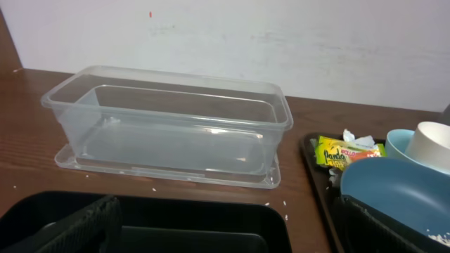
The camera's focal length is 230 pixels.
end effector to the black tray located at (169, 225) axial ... 11.0 centimeters
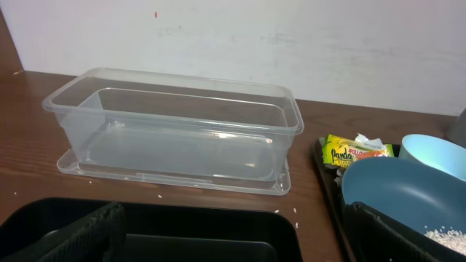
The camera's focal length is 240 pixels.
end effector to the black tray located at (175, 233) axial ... 11.0 centimeters
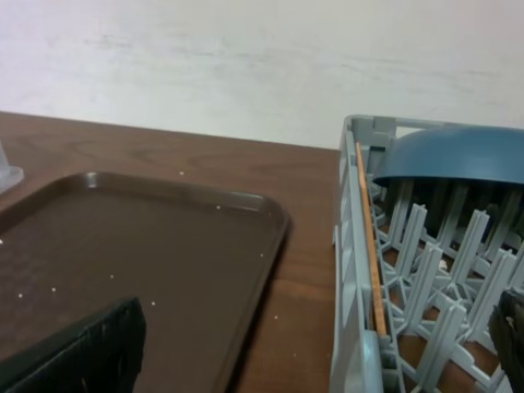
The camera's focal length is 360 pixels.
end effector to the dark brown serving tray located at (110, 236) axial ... 24.8 centimeters
